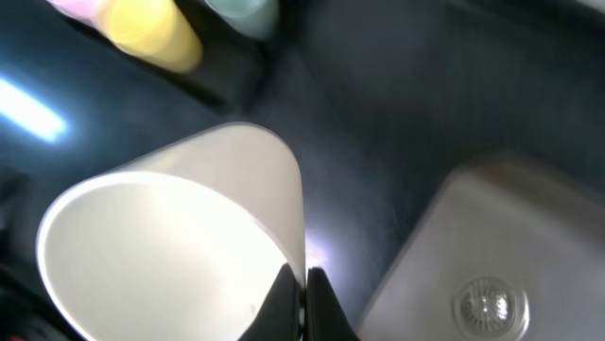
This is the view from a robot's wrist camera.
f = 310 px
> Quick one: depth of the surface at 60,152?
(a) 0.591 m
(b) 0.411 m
b
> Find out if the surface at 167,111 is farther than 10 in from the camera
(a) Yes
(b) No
a
